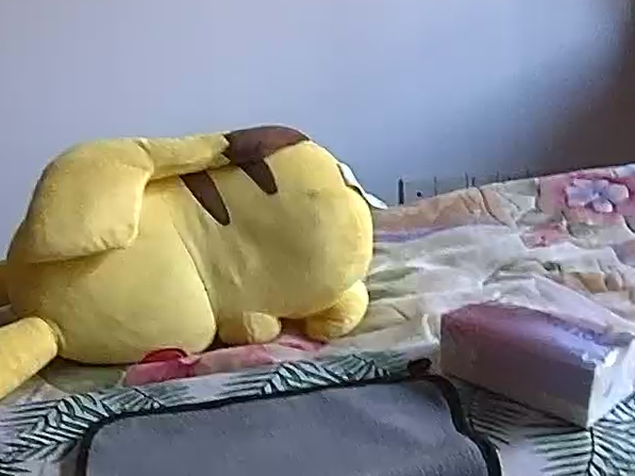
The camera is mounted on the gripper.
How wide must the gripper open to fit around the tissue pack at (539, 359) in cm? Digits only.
7.8

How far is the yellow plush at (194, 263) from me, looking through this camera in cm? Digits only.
81.0

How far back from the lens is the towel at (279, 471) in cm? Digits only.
56.1

